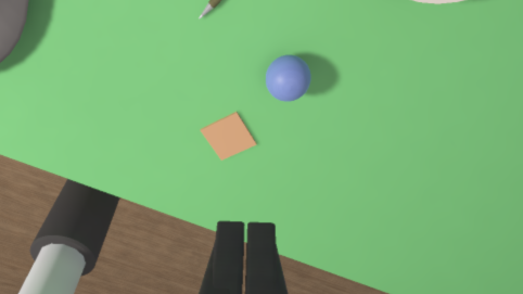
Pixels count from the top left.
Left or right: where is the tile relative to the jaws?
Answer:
From what I can see, left.
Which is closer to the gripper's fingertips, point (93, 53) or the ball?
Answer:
The ball.
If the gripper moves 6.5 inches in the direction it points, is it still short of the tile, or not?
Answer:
Yes.
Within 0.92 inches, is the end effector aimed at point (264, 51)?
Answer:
No.
